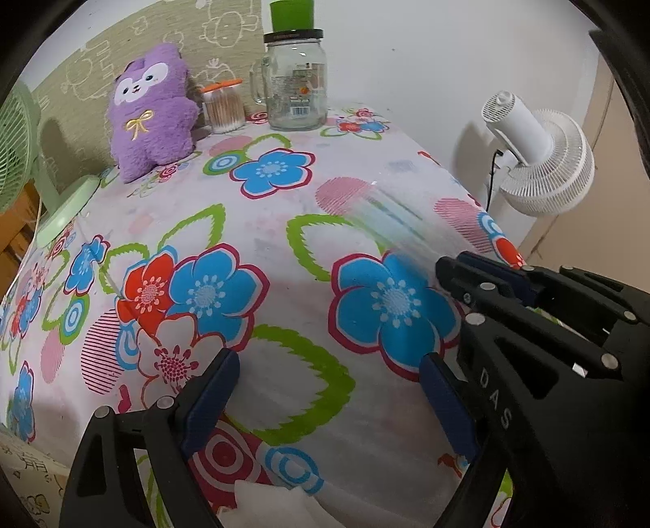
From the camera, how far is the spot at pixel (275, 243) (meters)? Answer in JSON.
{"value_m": 0.162}

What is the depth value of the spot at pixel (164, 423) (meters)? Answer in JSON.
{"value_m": 0.058}

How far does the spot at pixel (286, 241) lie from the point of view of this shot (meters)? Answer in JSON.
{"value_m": 0.162}

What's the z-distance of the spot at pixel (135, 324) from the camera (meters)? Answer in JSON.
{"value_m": 0.127}

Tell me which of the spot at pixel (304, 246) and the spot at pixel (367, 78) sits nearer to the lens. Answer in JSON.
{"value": "spot at pixel (304, 246)"}

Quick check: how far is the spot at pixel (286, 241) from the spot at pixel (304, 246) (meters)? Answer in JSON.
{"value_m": 0.013}

